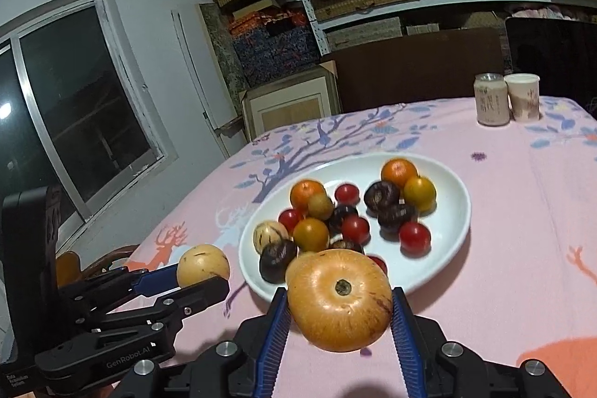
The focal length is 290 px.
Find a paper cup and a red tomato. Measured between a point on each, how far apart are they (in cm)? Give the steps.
Paper cup: pixel (521, 84), depth: about 39.2 cm
Red tomato: pixel (415, 238), depth: about 25.6 cm
Offset in the image plane: about 36.1 cm
Depth offset = 39.2 - 25.6 = 13.6 cm
Total distance = sqrt(offset in the image plane^2 + depth offset^2) = sqrt(36.1^2 + 13.6^2) = 38.6 cm
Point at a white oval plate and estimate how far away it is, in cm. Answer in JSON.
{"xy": [449, 223], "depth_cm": 27.8}
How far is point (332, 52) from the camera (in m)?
1.298
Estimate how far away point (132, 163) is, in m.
1.194
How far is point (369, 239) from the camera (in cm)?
30.6
